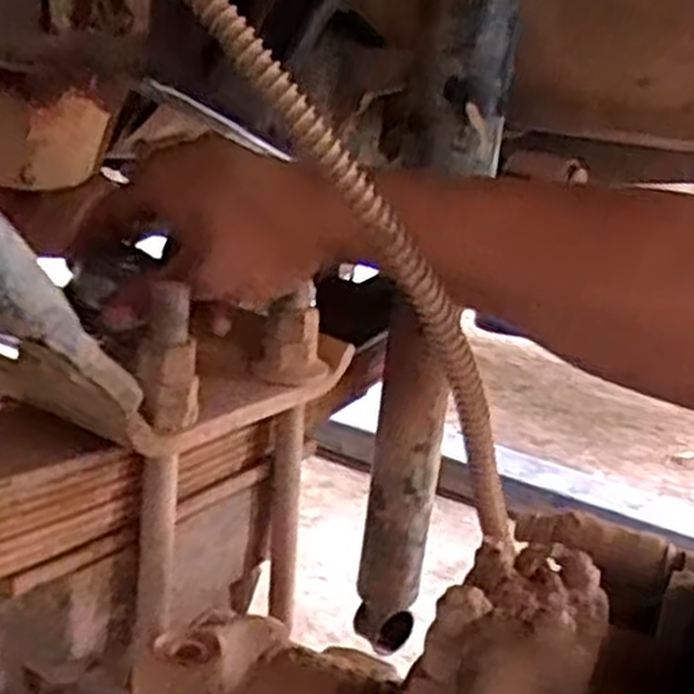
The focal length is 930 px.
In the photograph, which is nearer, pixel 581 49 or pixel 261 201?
pixel 261 201

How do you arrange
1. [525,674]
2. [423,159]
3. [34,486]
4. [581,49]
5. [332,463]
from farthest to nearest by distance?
[332,463] → [581,49] → [423,159] → [34,486] → [525,674]

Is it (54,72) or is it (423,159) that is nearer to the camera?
(54,72)

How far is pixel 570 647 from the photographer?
0.362 meters

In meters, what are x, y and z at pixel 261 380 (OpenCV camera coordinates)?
(-0.043, 0.017, 0.477)

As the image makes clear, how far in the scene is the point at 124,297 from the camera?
443mm

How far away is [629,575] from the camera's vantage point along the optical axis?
490 millimetres

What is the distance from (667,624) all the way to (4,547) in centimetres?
33.3

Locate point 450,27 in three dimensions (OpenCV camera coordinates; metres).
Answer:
(0.054, -0.168, 0.476)

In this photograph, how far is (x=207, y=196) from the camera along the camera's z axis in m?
0.420

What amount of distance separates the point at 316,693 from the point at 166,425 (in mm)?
156

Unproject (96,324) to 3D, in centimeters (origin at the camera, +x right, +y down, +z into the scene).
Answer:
(-11.5, -1.1, 43.6)

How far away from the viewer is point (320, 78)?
0.649 metres

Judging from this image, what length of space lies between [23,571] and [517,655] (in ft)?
0.649

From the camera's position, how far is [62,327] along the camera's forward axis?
0.966ft

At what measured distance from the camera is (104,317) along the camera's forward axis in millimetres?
435

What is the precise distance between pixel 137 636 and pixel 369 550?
194 mm

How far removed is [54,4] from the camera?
0.448 meters

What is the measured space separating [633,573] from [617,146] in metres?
0.548

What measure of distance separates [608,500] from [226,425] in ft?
4.953

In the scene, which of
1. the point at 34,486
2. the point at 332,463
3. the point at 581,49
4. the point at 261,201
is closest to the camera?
the point at 34,486

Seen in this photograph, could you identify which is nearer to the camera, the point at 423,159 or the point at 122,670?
the point at 122,670

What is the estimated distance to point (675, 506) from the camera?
175.3 centimetres
